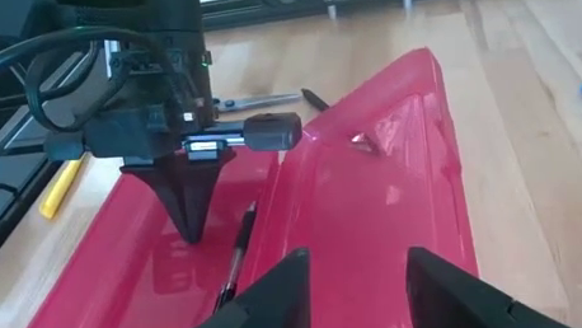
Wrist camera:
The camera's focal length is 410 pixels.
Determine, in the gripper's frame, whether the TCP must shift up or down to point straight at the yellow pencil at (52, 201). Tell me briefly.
You'd move down.
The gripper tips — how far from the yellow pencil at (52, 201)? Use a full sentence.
The yellow pencil at (52, 201) is located 39.7cm from the end effector's fingertips.
